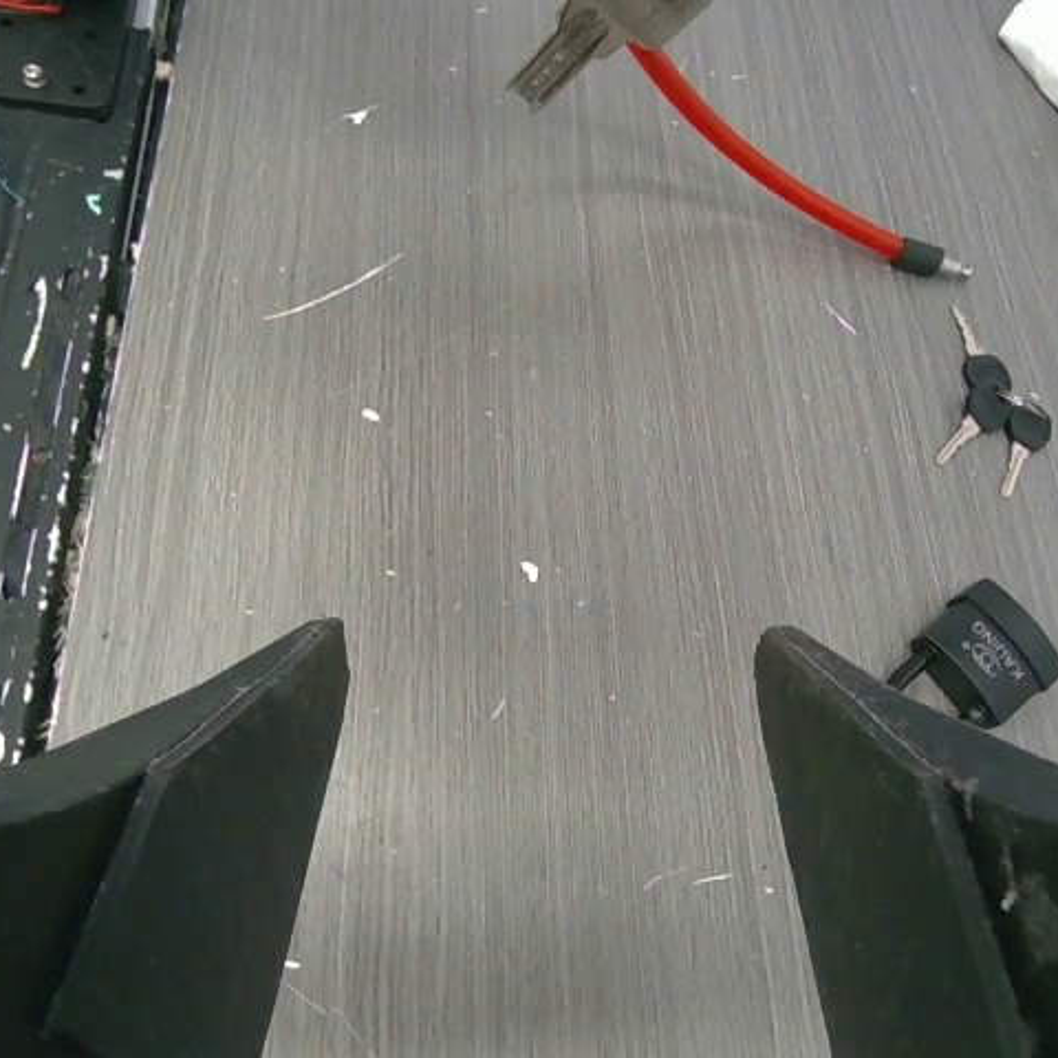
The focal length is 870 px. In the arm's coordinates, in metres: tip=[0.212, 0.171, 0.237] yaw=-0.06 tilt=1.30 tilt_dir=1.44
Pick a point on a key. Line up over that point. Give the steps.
Key: pixel (1030, 428)
Spot straight below the gripper: (421, 805)
Error right in the image ≈ 0.322 m
Error up in the image ≈ 0.208 m
Image right, in the arm's axes = (cos(yaw), sin(yaw)) = (cos(-0.06), sin(-0.06)) = (0.998, -0.060)
Image up, in the arm's axes = (-sin(yaw), cos(yaw)) = (0.060, 0.998)
Move = error right · image right + error up · image up = 0.322 · (0.998, -0.060) + 0.208 · (0.060, 0.998) = (0.334, 0.188) m
Goal = tip + move = (0.212, 0.171) + (0.334, 0.188) = (0.546, 0.359) m
Distance to move = √(0.334² + 0.188²) = 0.383 m
Already lined up (within 0.02 m)? 0.383 ≥ 0.02, so no
